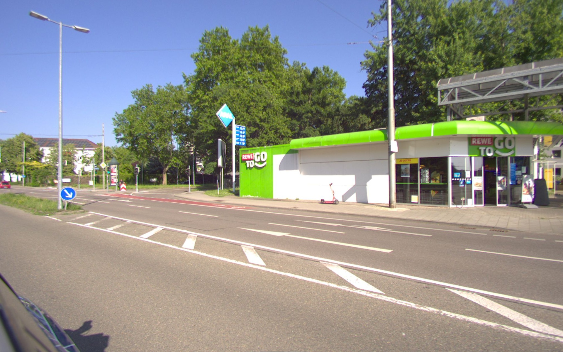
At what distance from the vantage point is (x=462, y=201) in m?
13.6

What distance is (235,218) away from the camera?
1165 cm

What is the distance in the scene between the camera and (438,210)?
1357cm

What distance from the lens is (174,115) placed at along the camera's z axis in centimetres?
5239

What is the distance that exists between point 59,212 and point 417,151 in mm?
17125

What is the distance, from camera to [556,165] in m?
19.4

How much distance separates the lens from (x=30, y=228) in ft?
29.9

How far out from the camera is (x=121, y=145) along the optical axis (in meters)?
55.9

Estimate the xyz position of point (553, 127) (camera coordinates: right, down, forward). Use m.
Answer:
(12.40, -2.08, 13.12)

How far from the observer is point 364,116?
1370 inches

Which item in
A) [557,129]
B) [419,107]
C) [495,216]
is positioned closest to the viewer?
[495,216]

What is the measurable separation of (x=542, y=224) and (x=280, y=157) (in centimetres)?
1407

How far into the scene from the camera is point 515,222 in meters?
10.5

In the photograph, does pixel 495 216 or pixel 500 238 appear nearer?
pixel 500 238

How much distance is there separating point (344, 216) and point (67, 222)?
1088 cm

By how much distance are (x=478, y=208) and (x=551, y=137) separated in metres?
5.62

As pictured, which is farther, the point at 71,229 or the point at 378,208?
the point at 378,208

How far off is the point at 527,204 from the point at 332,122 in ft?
121

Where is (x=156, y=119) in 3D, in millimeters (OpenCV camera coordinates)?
(-20580, -9195, 49833)

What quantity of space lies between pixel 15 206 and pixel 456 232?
21.4 metres

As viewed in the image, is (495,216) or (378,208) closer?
(495,216)

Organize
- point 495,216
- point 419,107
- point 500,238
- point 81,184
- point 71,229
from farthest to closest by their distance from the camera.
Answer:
point 81,184
point 419,107
point 495,216
point 71,229
point 500,238

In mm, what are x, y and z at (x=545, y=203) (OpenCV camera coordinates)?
(13257, 1345, 14470)
